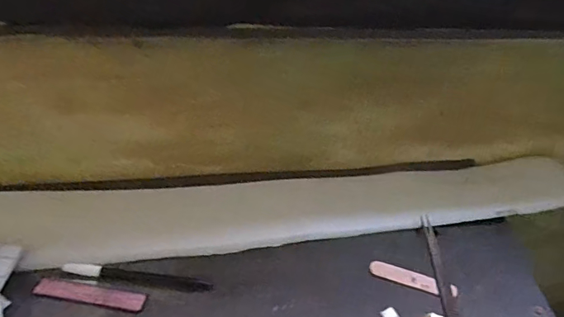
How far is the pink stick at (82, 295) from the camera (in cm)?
44.2
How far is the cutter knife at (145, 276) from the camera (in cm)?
45.8
